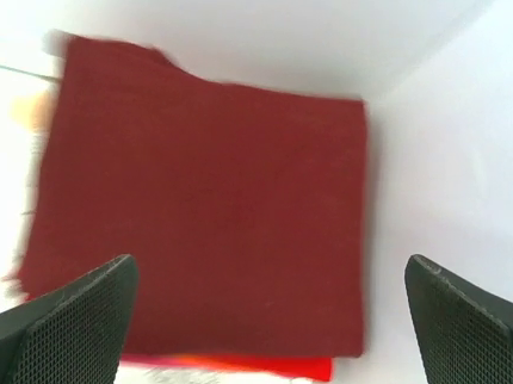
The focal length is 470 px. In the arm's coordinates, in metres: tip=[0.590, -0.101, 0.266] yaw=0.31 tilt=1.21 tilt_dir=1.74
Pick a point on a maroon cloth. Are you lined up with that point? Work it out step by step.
Maroon cloth: pixel (228, 185)
Going straight down, the gripper lands at: (179, 313)
Gap right in the picture ≈ 0.028 m
Gap up in the picture ≈ 0.092 m
Picture right, in the arm's axes = (cos(yaw), sin(yaw)) = (cos(0.31), sin(0.31)) = (0.952, 0.305)
Picture up, in the arm's axes = (-sin(yaw), cos(yaw)) = (-0.305, 0.952)
Move = gap right × picture right + gap up × picture up = 0.028 × (0.952, 0.305) + 0.092 × (-0.305, 0.952) = (-0.001, 0.096) m
Target = tip + move = (0.590, -0.101) + (-0.001, 0.096) = (0.589, -0.005) m
Length of the move = √((-0.001)² + 0.096²) = 0.096 m
Lined up (within 0.02 m)? 0.096 ≥ 0.02, so no
